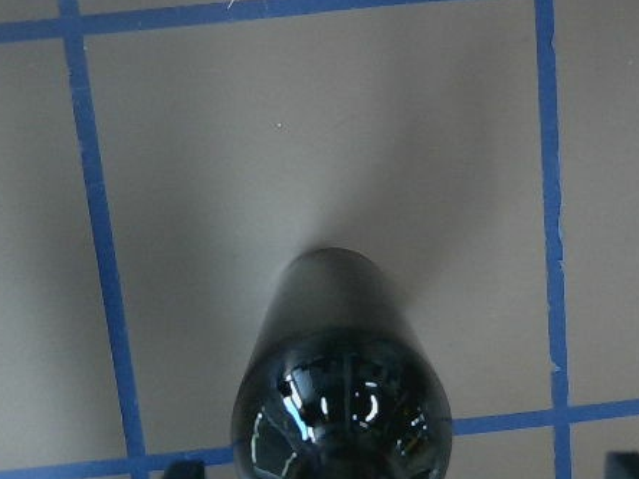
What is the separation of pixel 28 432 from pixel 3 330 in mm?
59

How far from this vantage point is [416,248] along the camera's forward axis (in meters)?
0.358

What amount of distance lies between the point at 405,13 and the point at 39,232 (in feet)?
0.729

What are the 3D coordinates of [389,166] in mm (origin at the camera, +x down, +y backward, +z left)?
(-39, -350, -37)

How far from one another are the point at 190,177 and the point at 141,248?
0.046m

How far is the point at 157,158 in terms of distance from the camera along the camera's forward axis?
35.0 cm

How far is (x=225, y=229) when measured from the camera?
357 mm

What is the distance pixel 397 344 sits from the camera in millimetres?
216

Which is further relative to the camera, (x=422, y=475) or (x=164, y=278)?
(x=164, y=278)

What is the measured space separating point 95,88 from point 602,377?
1.038ft

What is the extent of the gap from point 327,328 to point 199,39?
0.188 meters

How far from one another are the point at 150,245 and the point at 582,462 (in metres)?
0.273

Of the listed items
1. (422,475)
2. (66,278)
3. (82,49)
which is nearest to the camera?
(422,475)

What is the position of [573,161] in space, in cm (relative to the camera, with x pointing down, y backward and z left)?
(-4.2, -34.9, -13.6)

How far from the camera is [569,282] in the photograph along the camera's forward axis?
36.1cm

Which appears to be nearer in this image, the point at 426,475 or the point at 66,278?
the point at 426,475

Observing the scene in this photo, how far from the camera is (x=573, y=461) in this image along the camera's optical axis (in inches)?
14.97

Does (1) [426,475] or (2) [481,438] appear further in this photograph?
(2) [481,438]

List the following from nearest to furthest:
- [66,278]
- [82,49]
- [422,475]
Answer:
[422,475] < [82,49] < [66,278]

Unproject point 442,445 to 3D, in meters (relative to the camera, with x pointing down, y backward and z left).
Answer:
(0.065, -0.209, -0.039)

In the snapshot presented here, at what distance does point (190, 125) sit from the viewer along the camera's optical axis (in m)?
0.347

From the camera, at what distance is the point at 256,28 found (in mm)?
338

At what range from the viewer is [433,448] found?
20.5 cm
